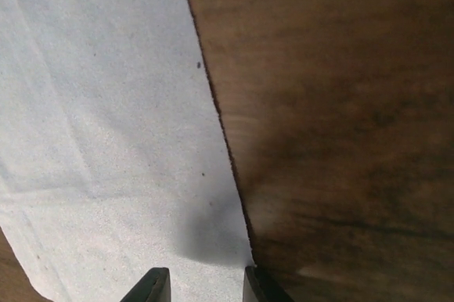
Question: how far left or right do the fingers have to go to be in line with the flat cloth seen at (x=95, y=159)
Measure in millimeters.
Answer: Estimate: 39 mm to the left.

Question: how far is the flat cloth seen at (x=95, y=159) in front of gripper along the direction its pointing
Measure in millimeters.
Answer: The flat cloth seen at (x=95, y=159) is 26 mm ahead.

